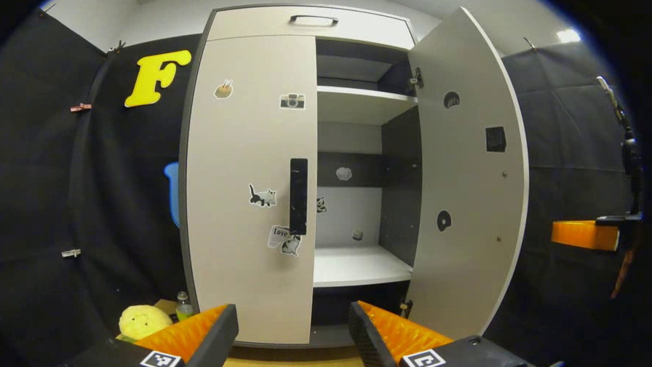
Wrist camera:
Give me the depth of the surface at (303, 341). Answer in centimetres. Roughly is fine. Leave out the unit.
44

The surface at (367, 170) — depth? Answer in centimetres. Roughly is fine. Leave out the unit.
76

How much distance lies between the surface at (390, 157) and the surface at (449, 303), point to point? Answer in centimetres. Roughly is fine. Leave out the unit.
49

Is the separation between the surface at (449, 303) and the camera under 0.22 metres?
no

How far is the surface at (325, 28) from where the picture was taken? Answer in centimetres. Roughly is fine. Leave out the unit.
45

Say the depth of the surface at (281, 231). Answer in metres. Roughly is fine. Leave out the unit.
0.43

